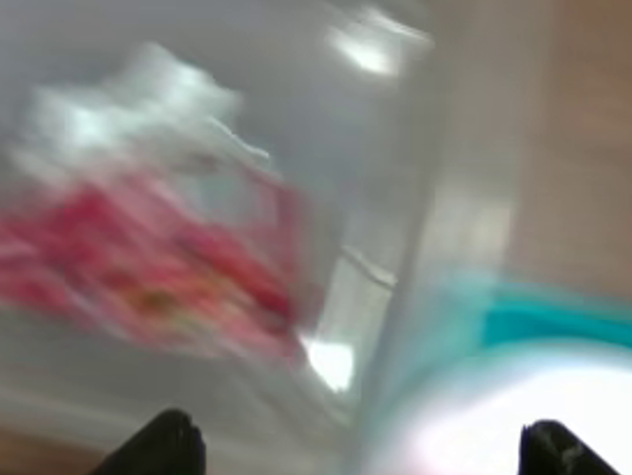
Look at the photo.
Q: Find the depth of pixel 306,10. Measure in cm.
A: 31.8 cm.
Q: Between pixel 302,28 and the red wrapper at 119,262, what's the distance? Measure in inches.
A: 4.8 in.
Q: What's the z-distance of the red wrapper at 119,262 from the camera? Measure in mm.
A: 295 mm.
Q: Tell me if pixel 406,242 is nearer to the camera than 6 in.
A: No.
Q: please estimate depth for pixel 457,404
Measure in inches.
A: 11.8 in.
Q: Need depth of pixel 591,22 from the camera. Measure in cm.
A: 33.2 cm.
